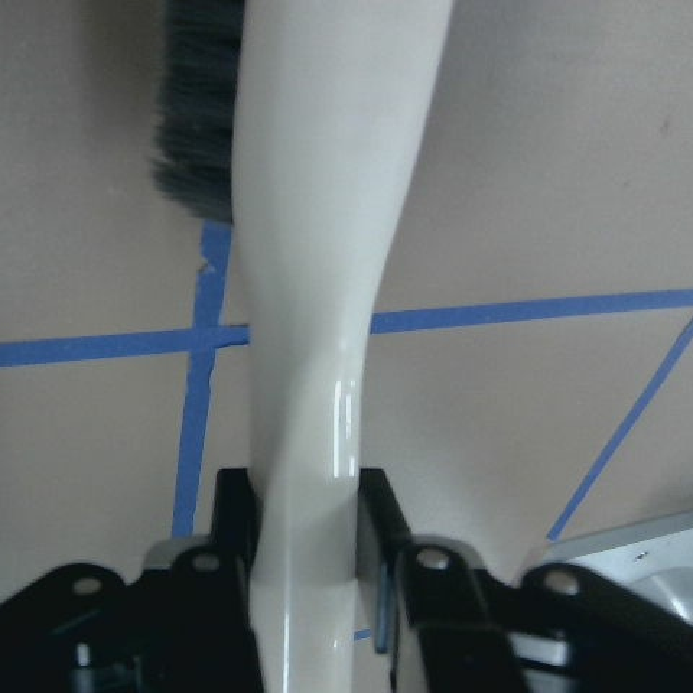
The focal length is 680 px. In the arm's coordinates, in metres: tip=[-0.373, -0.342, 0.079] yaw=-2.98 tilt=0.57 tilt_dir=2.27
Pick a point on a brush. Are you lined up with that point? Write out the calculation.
Brush: pixel (295, 100)
Spot straight below the gripper: (302, 508)
Gap right in the image ≈ 0.004 m
Gap up in the image ≈ 0.089 m
Image right, in the arm's axes = (cos(yaw), sin(yaw)) = (cos(-2.98), sin(-2.98)) = (-0.987, -0.161)
Image up, in the arm's axes = (-sin(yaw), cos(yaw)) = (0.161, -0.987)
Move = gap right × image right + gap up × image up = 0.004 × (-0.987, -0.161) + 0.089 × (0.161, -0.987) = (0.010, -0.088) m
New position = tip + move = (-0.373, -0.342) + (0.010, -0.088) = (-0.363, -0.430) m
Length of the move = √(0.010² + (-0.088)²) = 0.089 m
Lined up (within 0.02 m)? 0.089 ≥ 0.02, so no
